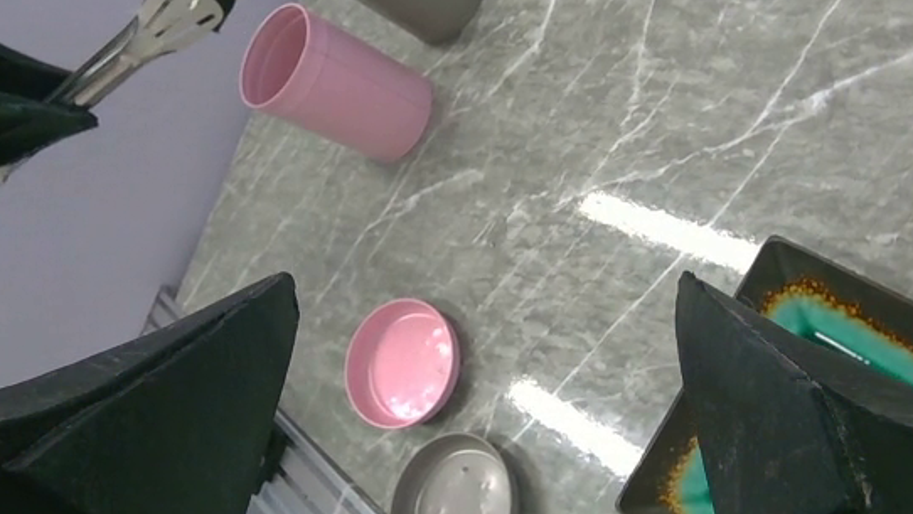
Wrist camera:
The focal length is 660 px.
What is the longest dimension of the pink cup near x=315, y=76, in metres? approx. 0.183 meters
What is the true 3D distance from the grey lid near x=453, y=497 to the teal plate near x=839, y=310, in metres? approx. 0.328 meters
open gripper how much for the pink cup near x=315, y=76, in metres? approx. 0.096 meters
